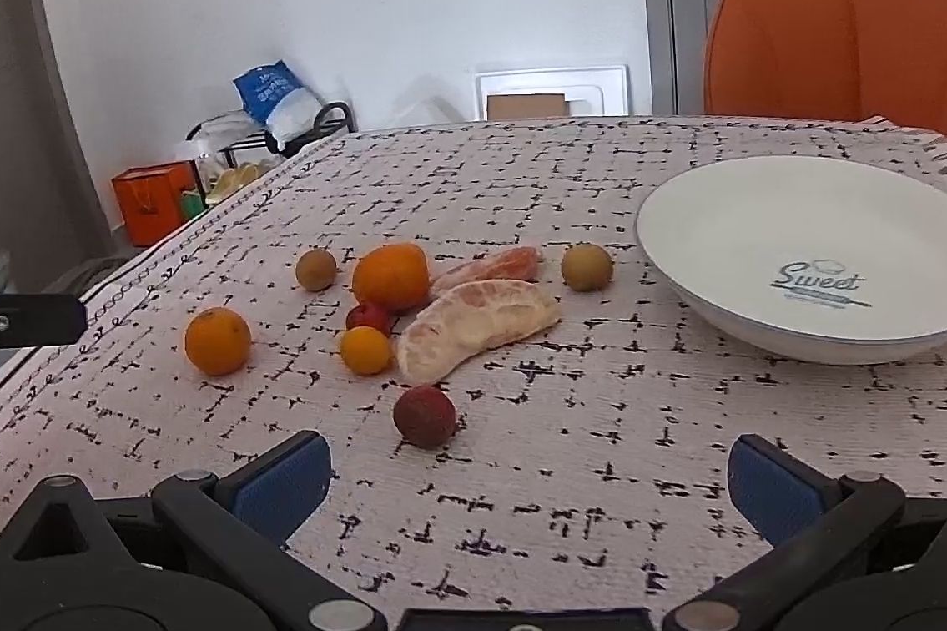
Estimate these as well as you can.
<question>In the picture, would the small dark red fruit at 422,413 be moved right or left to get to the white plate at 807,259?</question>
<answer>Right.</answer>
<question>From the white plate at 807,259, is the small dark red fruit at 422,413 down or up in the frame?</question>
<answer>Down.</answer>
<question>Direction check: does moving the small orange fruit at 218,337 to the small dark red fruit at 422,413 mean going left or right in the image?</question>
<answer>Right.</answer>
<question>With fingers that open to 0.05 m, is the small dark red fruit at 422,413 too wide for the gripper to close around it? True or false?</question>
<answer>False.</answer>
